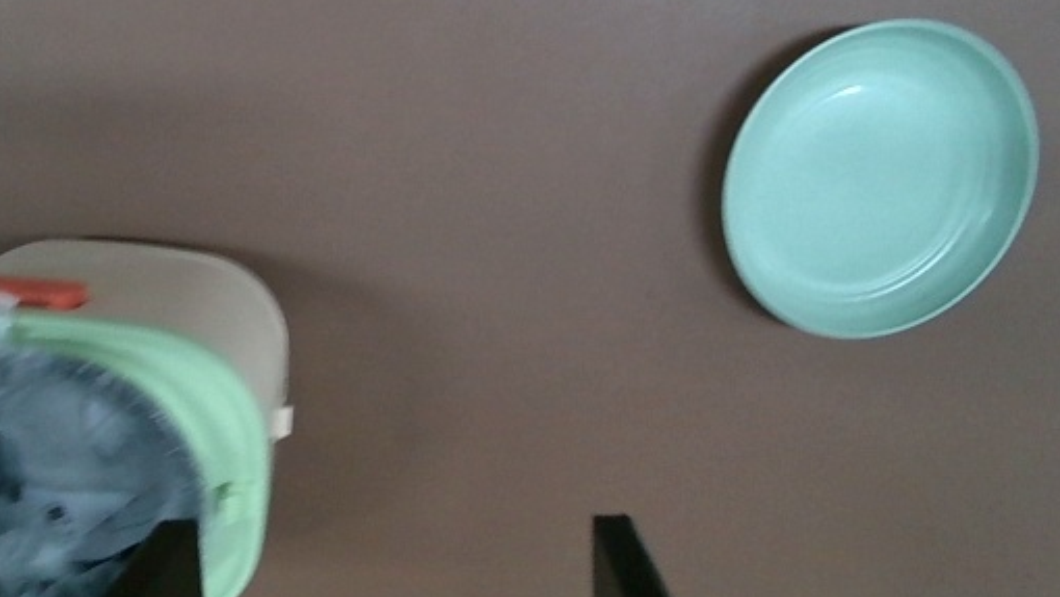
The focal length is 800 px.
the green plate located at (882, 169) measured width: 20.3 cm
